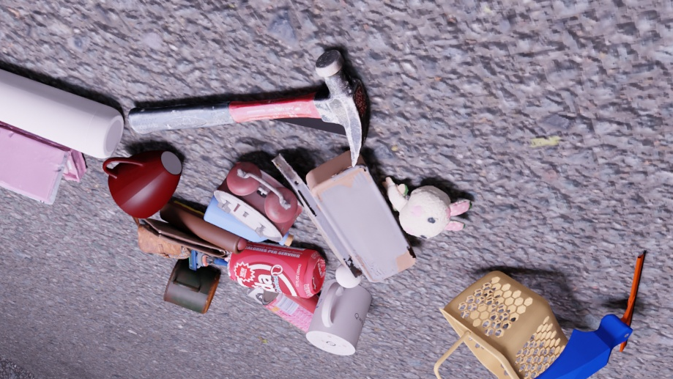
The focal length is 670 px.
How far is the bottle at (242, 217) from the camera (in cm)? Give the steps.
Endpoints: (209, 203), (291, 241)
Physical span ≈ 13.2 cm
Span in pixels = √((291 - 209)² + (241 - 203)²) = 90 px
Distance from the camera = focal length × physical span / span in pixels = 670 × 13.2 / 90 = 98.3 cm
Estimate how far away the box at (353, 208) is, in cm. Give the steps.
Endpoints: (273, 159), (414, 263)
Physical span ≈ 22.8 cm
Span in pixels = √((414 - 273)² + (263 - 159)²) = 175 px
Distance from the camera = focal length × physical span / span in pixels = 670 × 22.8 / 175 = 87.3 cm
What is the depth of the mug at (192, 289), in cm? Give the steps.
Endpoints: (209, 266), (193, 311)
Physical span ≈ 8.7 cm
Span in pixels = √((209 - 193)² + (311 - 266)²) = 48 px
Distance from the camera = focal length × physical span / span in pixels = 670 × 8.7 / 48 = 121.4 cm
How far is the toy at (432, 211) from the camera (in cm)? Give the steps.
Endpoints: (385, 187), (470, 205)
Physical span ≈ 10.4 cm
Span in pixels = √((470 - 385)² + (205 - 187)²) = 87 px
Distance from the camera = focal length × physical span / span in pixels = 670 × 10.4 / 87 = 80.1 cm
